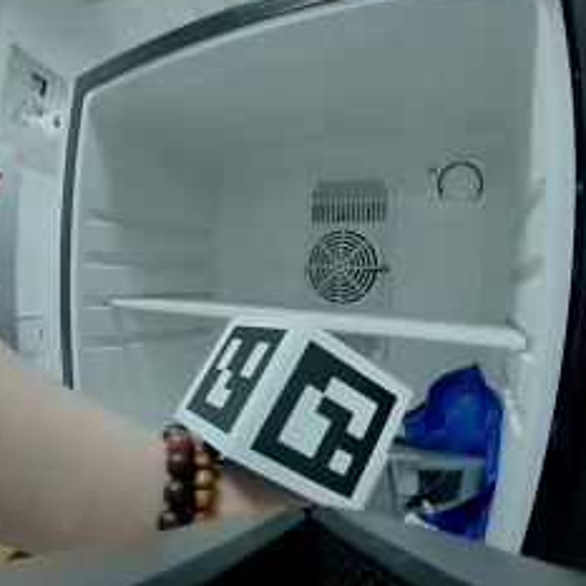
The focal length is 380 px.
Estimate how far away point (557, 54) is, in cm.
14.6
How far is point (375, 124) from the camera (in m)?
0.341
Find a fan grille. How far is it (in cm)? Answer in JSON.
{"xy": [345, 270], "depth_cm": 41.4}
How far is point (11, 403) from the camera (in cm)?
12.9
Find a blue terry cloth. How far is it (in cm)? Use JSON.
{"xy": [458, 416], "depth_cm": 26.8}
